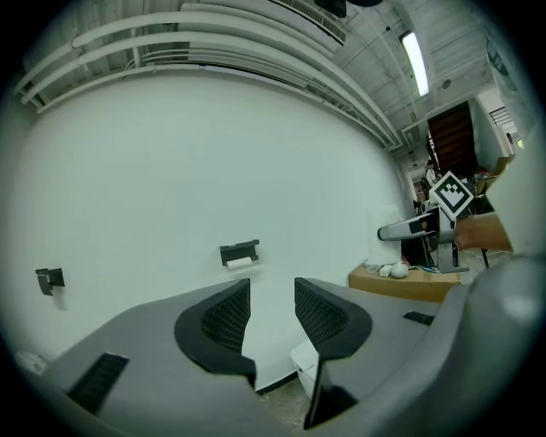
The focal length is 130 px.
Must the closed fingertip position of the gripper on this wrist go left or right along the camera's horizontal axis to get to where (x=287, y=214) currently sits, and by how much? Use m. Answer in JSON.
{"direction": "right", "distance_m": 0.082}

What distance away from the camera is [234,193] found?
660mm

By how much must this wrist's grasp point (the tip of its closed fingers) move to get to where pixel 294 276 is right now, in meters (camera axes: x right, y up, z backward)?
(0.124, -0.312, -0.633)

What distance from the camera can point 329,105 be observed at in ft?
4.06

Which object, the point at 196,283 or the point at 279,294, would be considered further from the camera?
the point at 279,294

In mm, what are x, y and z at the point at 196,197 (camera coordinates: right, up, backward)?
(-376, 94, -574)

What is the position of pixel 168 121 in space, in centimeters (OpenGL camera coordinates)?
(-62.7, 57.0, -53.4)

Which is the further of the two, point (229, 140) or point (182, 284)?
point (229, 140)

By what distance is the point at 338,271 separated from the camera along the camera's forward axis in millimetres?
934

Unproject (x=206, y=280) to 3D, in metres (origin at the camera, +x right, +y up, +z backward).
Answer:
(-0.316, -0.304, -0.537)

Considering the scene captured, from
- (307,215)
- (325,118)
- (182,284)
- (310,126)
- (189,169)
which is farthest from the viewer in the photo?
(325,118)

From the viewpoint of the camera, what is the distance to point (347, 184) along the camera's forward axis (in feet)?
3.85

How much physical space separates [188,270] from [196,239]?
15.0 centimetres

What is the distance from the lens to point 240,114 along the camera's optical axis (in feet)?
2.48

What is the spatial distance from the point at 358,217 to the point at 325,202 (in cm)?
53.6

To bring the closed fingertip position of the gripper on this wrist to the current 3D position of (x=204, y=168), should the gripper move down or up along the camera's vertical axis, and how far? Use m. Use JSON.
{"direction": "up", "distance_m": 0.308}

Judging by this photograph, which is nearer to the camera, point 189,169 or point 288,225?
point 189,169

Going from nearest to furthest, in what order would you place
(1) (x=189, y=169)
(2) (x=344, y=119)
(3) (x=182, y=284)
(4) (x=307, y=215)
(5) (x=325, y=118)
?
(3) (x=182, y=284)
(1) (x=189, y=169)
(4) (x=307, y=215)
(5) (x=325, y=118)
(2) (x=344, y=119)

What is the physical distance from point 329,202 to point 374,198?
3.523 feet

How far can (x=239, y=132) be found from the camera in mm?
731

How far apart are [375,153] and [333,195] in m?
2.02

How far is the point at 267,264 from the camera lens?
2.229ft

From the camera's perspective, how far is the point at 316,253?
2.794ft

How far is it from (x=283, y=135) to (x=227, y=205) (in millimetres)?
700

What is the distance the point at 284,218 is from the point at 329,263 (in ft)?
1.69

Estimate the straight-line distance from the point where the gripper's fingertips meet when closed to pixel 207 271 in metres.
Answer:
0.58

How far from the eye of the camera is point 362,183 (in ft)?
4.44
